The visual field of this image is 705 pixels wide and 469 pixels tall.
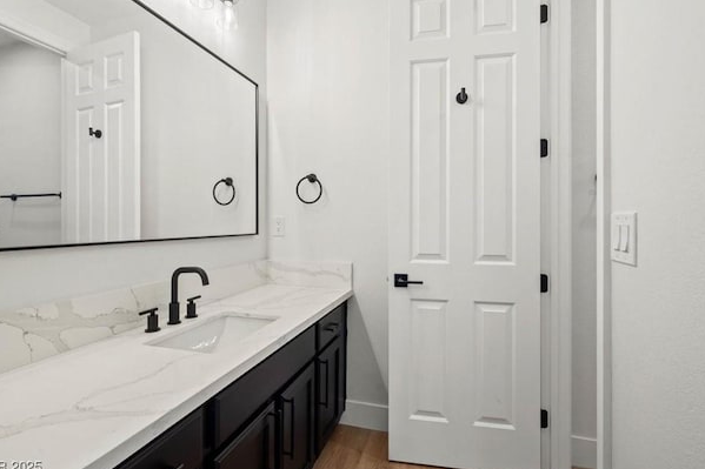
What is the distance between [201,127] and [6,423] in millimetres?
1383

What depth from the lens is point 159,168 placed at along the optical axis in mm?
1508

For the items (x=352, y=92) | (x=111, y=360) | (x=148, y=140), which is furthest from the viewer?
(x=352, y=92)

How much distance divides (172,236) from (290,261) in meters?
0.85

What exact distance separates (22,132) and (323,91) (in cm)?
155

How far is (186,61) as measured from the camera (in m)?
1.66

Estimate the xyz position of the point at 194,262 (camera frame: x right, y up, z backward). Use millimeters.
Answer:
(-737, -132, -1717)

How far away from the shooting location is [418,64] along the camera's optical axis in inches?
72.6

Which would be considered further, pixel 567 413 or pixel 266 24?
pixel 266 24

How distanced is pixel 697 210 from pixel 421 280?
134 centimetres

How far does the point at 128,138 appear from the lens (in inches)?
53.2

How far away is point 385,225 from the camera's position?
217 centimetres

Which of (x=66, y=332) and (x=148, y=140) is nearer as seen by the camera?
(x=66, y=332)

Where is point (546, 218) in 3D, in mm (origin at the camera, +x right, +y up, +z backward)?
(952, 81, -1800)

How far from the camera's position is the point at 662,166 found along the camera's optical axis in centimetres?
68

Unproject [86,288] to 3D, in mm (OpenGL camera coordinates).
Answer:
(-873, -177, -1206)

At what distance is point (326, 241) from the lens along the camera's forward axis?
7.39 ft

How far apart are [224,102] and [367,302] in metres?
1.38

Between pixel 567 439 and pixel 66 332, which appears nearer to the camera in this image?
pixel 66 332

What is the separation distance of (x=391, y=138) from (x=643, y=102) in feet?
3.98

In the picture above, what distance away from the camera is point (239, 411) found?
106 cm

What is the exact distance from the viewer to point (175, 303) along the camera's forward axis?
1423 millimetres

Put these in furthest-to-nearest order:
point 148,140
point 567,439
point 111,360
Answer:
point 567,439
point 148,140
point 111,360
